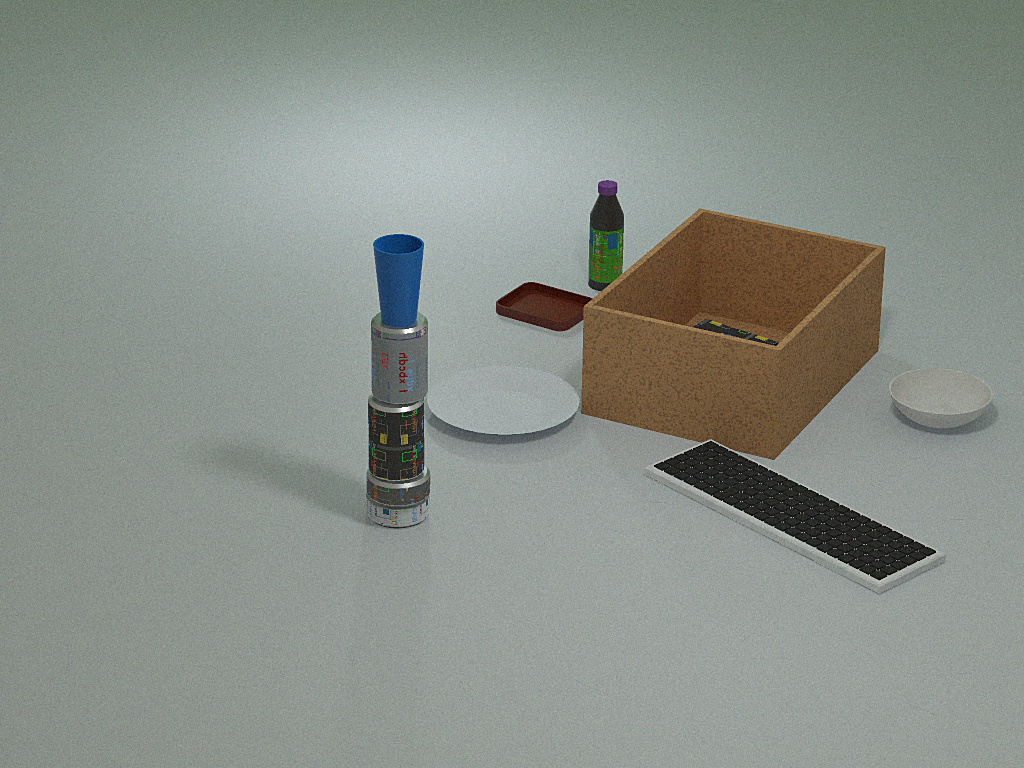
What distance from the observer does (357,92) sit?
5.64m

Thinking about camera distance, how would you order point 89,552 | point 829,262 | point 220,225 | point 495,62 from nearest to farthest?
point 89,552
point 829,262
point 220,225
point 495,62

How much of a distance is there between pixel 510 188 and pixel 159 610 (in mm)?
1464

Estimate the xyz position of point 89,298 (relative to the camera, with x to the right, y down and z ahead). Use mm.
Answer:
(-651, -132, 4838)

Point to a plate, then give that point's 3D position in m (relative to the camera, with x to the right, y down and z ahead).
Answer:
(503, 400), at (-0.012, 0.024, 4.533)

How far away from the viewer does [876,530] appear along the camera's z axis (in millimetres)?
4176

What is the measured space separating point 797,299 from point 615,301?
0.36 metres

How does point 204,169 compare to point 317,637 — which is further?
point 204,169

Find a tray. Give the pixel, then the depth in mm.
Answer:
(543,306), 4825 mm

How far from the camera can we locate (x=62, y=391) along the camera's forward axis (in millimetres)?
4551

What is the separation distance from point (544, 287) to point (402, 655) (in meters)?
1.09

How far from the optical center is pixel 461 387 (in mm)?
4552

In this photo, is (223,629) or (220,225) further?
(220,225)

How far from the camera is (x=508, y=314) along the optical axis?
479.2 cm

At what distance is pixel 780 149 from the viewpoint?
17.776ft

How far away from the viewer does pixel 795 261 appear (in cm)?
469.8

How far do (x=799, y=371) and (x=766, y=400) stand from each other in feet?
0.27

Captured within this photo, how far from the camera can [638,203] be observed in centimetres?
519.8

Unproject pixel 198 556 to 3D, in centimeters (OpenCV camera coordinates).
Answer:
(-41.2, 22.6, 412.3)
